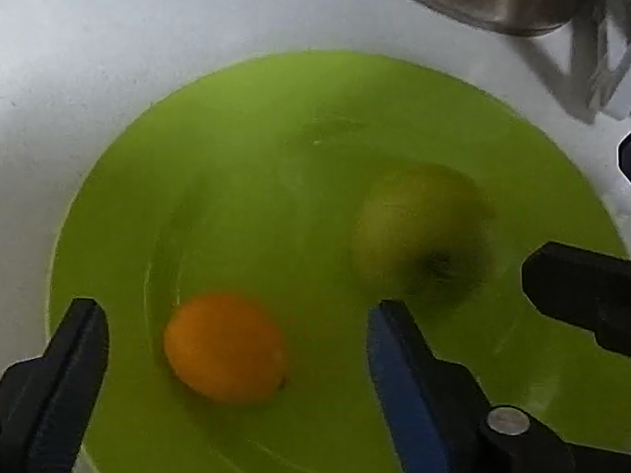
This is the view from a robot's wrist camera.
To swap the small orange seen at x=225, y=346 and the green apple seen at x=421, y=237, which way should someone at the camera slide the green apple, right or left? Left.
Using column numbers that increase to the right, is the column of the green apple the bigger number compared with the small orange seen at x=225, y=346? Yes.
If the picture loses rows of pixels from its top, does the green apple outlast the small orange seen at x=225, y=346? No.
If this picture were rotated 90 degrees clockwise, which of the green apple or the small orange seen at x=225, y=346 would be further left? The small orange.
